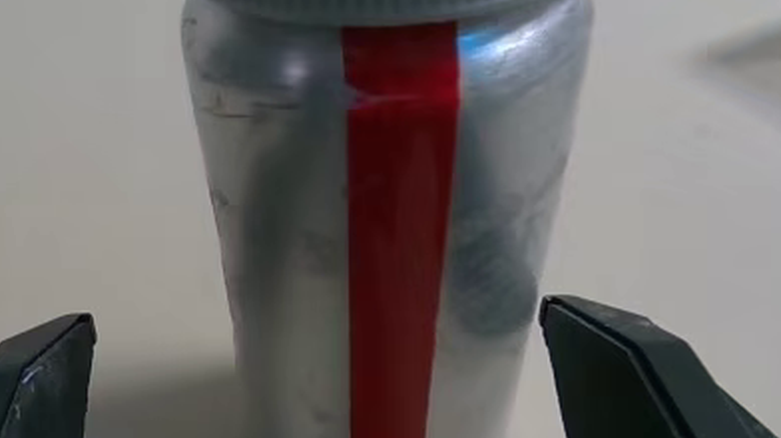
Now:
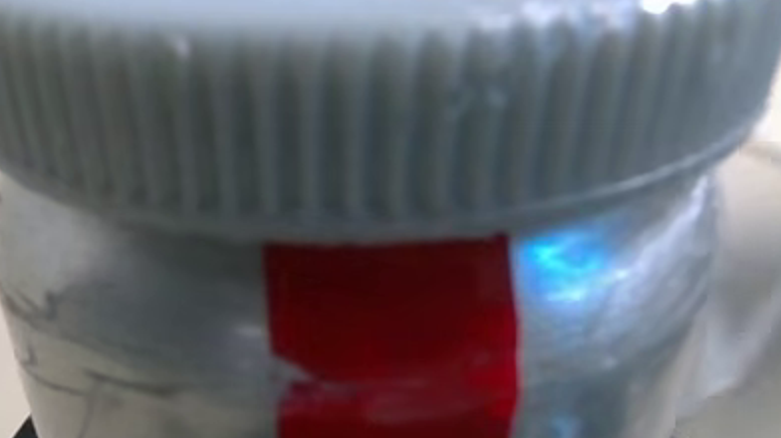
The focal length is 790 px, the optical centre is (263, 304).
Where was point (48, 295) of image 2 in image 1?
moved
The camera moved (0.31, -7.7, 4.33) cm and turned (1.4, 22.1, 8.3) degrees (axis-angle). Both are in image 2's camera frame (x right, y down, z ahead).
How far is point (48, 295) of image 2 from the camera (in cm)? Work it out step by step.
Same point in image 1: it moved, so can't triangulate
Estimated depth: about 6.1 cm
